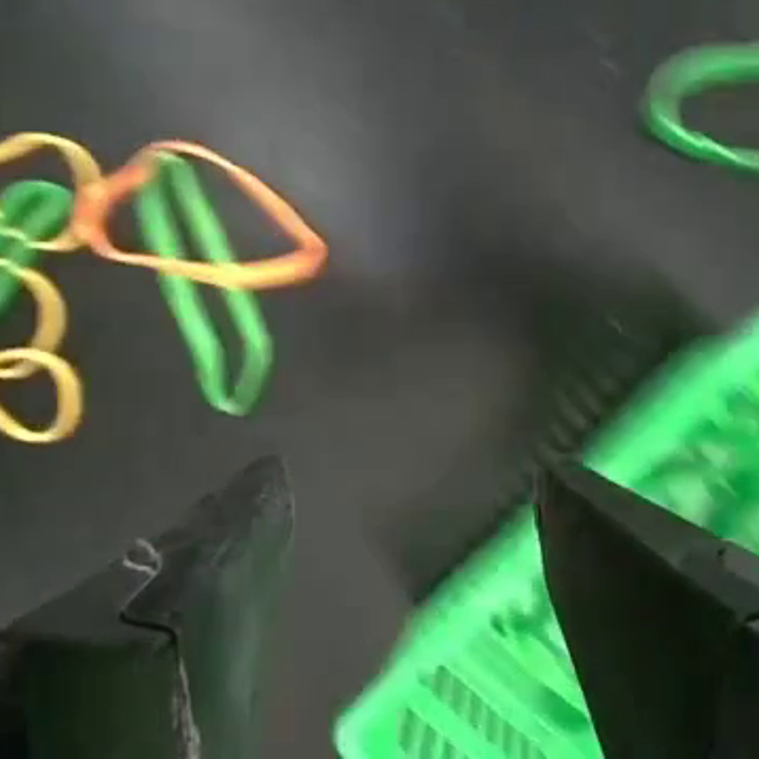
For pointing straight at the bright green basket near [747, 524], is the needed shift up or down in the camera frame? In the camera picture, the jaws need to travel toward the bright green basket near [747, 524] by going down.
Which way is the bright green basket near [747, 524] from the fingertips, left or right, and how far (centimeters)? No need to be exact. Measured left/right from the fingertips, the bright green basket near [747, 524] sits 10 centimetres right.
